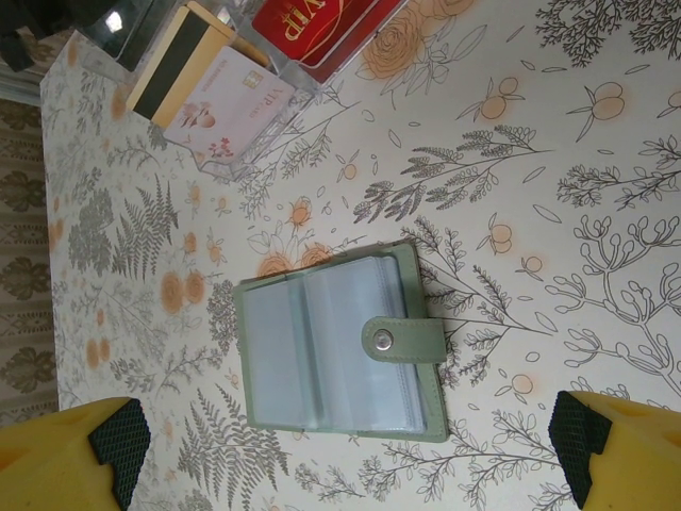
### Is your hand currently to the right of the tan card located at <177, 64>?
Yes.

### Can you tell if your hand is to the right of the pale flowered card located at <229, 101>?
Yes.

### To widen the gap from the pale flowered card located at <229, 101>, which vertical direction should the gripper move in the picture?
Down.

